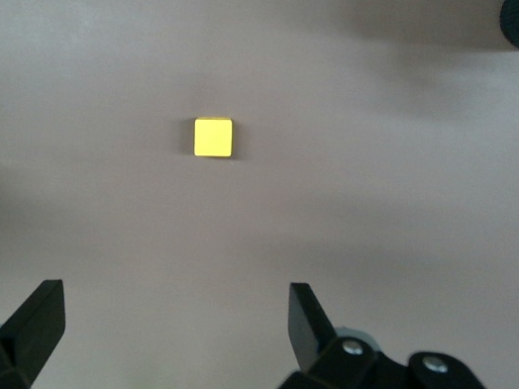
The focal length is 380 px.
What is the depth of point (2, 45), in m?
0.551
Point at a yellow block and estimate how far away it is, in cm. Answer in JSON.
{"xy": [213, 131], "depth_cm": 51.1}
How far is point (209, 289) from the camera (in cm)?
59.9
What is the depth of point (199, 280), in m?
0.598
